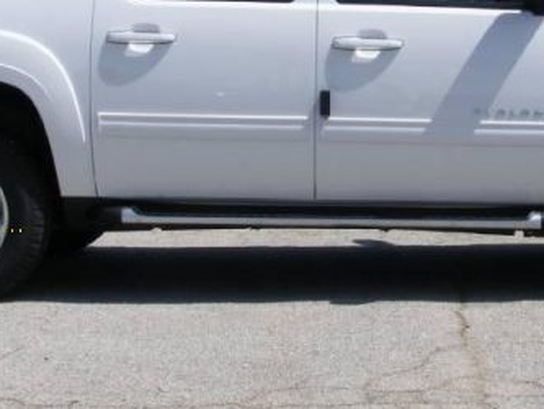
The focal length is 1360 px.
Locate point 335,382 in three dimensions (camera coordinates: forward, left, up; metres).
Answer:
(5.33, -0.25, -0.69)

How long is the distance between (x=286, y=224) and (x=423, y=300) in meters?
0.84

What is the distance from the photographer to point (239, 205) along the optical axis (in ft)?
21.5

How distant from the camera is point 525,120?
20.7 ft

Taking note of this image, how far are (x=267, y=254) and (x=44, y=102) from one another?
7.11ft

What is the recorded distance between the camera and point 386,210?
6.50 metres

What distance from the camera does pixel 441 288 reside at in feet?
23.1

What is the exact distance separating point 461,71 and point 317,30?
70 centimetres

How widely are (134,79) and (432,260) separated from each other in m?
2.32

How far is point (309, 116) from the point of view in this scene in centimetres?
634

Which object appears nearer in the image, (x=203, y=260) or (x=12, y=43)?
(x=12, y=43)

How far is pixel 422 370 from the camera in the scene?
18.0 ft

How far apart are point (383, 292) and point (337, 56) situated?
1.32m

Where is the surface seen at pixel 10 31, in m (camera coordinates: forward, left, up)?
(6.39, 1.22, 0.81)

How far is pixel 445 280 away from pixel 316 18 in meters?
1.73

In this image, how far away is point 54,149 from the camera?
6.44 meters

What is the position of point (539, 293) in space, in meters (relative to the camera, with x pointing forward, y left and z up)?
(6.88, -1.36, -0.45)

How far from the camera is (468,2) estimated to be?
6.36 m

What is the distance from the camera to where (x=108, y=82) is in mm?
6379
